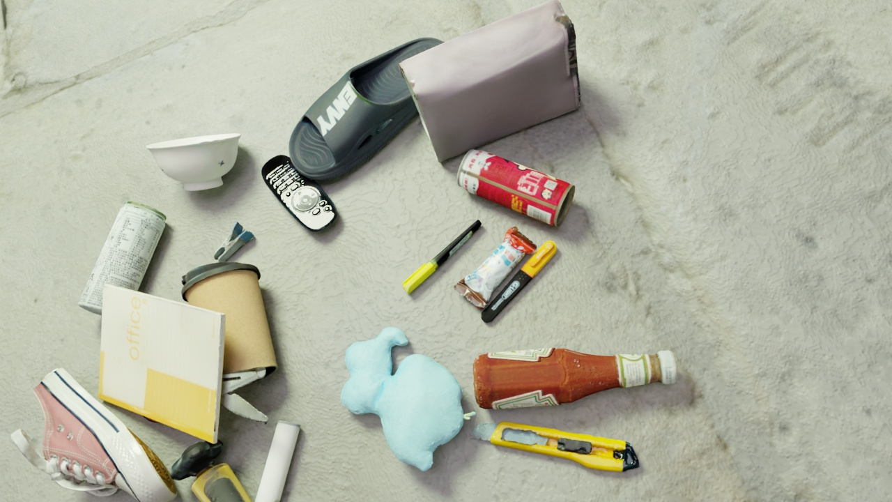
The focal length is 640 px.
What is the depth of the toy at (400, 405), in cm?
69.8
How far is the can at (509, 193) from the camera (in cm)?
76.2
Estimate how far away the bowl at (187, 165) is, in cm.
84.9
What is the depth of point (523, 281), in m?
0.731
